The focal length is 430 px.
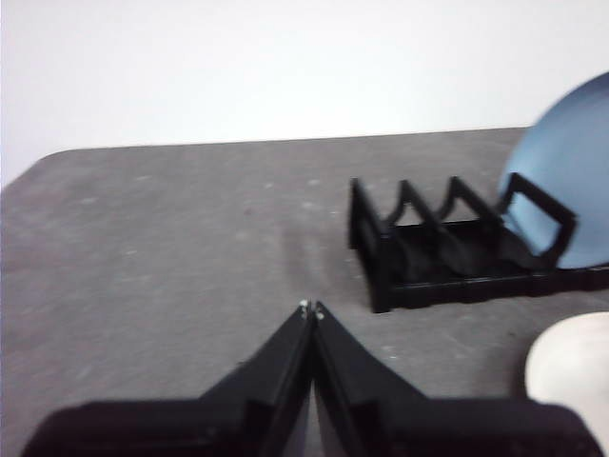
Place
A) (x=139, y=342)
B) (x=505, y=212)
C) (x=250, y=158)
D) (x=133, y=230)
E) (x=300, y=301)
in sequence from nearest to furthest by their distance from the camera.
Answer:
1. (x=139, y=342)
2. (x=300, y=301)
3. (x=505, y=212)
4. (x=133, y=230)
5. (x=250, y=158)

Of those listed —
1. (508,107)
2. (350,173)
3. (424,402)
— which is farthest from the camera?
(508,107)

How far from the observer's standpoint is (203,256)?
1.494 ft

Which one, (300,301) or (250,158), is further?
(250,158)

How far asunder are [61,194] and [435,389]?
538 mm

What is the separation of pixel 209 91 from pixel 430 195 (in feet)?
1.350

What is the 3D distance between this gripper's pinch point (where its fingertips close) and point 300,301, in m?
0.261

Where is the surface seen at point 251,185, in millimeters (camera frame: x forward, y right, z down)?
(612, -85, -62)

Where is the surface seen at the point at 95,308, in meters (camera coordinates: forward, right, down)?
(0.384, -0.191, 0.071)

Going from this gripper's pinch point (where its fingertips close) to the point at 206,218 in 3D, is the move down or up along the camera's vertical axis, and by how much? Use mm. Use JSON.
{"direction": "up", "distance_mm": 40}

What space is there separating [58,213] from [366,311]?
16.12 inches

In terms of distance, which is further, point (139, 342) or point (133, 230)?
point (133, 230)

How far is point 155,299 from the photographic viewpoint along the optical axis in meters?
0.394

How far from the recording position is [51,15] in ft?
2.146

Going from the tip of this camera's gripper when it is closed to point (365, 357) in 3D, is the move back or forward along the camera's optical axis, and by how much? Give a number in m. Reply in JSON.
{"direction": "back", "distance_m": 0.038}

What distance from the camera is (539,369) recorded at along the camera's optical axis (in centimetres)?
29.3

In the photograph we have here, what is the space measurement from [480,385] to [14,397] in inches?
12.89

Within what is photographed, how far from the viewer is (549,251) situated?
39.3cm

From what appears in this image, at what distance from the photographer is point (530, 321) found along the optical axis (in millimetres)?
366

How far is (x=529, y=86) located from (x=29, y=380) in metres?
0.854

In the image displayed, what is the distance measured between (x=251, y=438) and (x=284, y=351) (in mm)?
40

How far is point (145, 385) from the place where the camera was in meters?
0.311

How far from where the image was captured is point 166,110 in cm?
74.1

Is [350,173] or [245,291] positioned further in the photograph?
[350,173]

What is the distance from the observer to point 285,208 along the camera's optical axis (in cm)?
55.2

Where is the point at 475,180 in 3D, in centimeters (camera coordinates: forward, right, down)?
(62.1, 23.4, -7.0)

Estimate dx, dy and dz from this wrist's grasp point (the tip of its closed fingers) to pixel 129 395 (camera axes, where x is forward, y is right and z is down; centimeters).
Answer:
(17.1, -12.7, 8.9)
